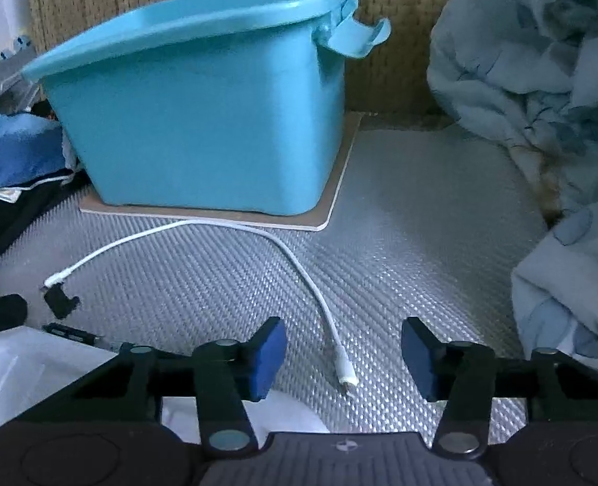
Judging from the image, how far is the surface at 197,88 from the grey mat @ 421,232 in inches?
6.8
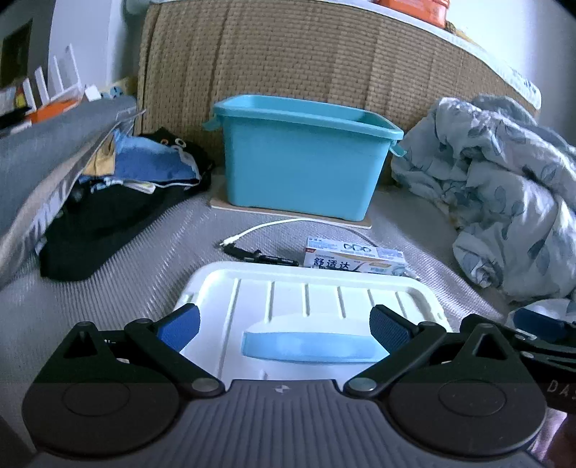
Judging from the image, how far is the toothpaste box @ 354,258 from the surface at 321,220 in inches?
4.7
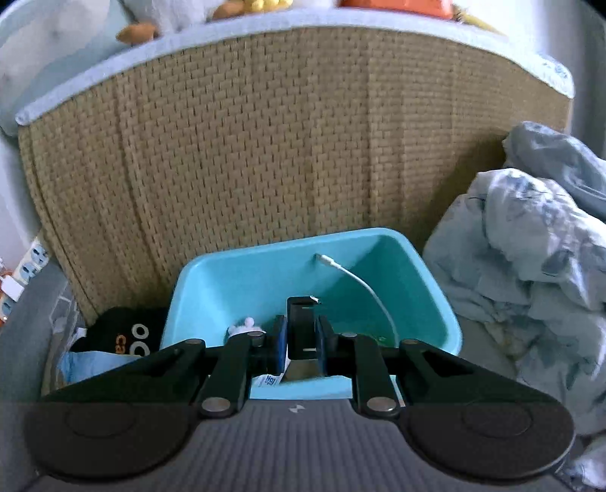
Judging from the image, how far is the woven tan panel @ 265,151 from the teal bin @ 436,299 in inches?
10.6
